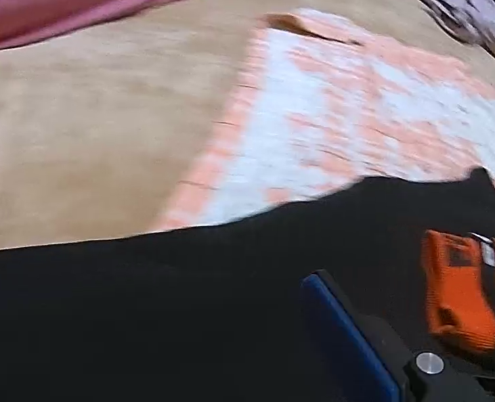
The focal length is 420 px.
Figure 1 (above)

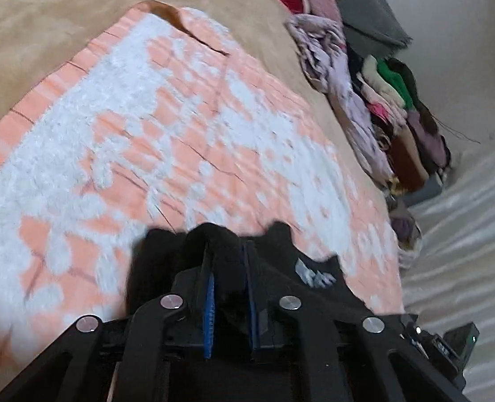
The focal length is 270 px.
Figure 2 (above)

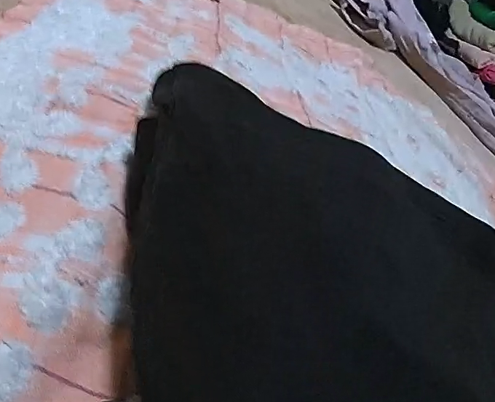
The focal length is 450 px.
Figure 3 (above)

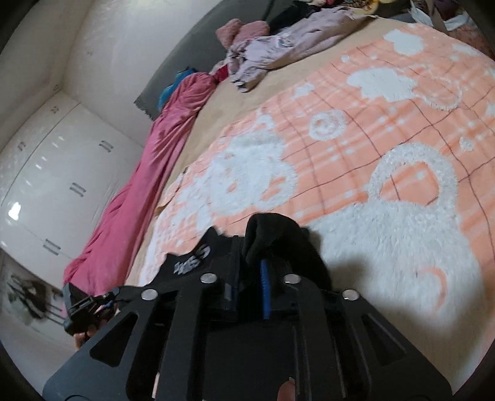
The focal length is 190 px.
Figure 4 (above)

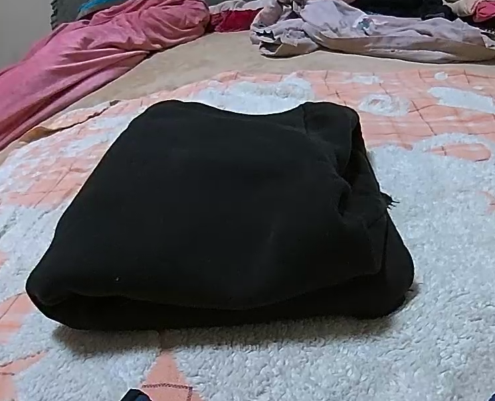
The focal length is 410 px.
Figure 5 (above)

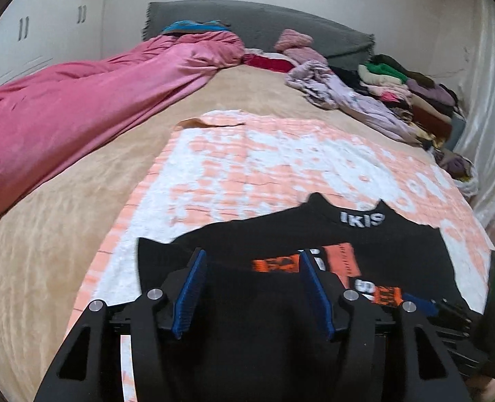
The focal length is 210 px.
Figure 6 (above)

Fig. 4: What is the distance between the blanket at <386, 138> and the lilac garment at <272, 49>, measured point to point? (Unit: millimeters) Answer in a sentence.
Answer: That's roughly 634 mm.
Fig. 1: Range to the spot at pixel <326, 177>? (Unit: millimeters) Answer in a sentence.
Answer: I'd say 324 mm.
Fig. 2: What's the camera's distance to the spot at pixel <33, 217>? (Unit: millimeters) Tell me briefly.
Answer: About 120 mm.
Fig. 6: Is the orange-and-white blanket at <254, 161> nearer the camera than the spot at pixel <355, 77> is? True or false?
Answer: True.
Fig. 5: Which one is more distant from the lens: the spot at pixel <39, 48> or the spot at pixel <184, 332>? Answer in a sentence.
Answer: The spot at pixel <39, 48> is deeper.
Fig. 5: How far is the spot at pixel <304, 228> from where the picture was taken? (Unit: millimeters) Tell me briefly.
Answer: Maybe 170 mm.
